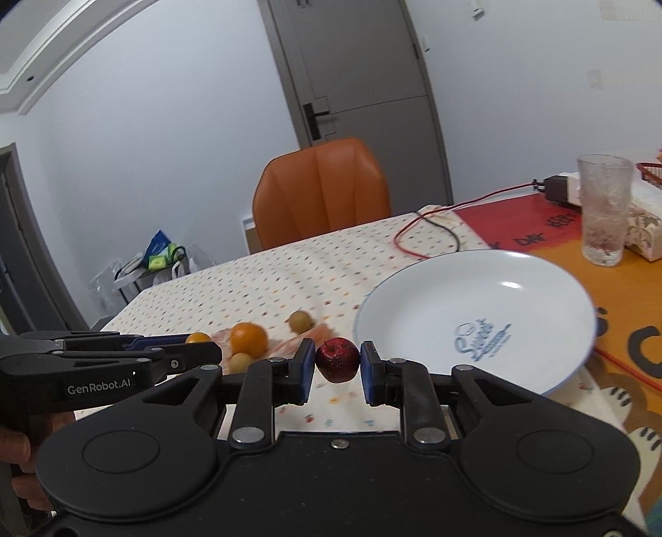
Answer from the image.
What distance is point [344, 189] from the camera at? approximately 104 cm
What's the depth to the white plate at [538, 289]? approximately 25 cm
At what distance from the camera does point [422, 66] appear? approximately 157 cm
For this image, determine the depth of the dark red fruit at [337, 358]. approximately 13 cm
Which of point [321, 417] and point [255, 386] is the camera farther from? point [321, 417]
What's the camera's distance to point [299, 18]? approximately 142 cm
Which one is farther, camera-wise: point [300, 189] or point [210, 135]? point [210, 135]
